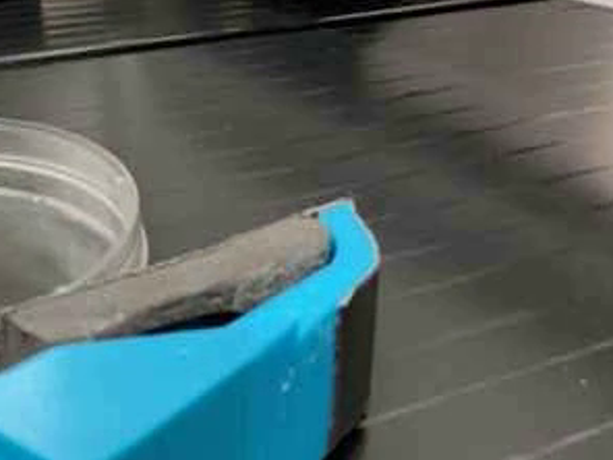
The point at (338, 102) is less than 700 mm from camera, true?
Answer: Yes.
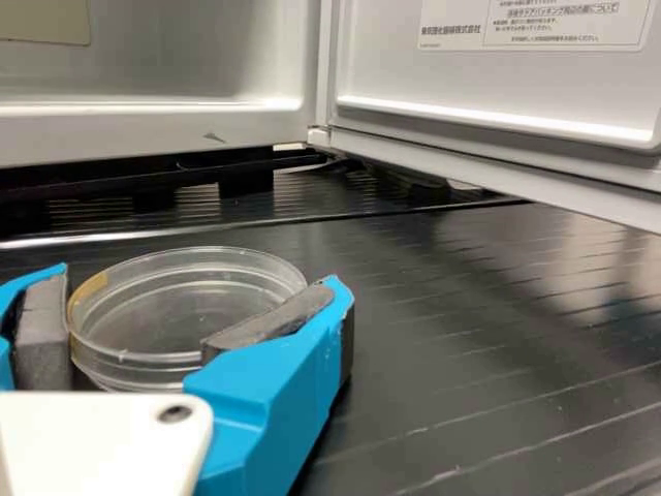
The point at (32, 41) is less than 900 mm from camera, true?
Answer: Yes.
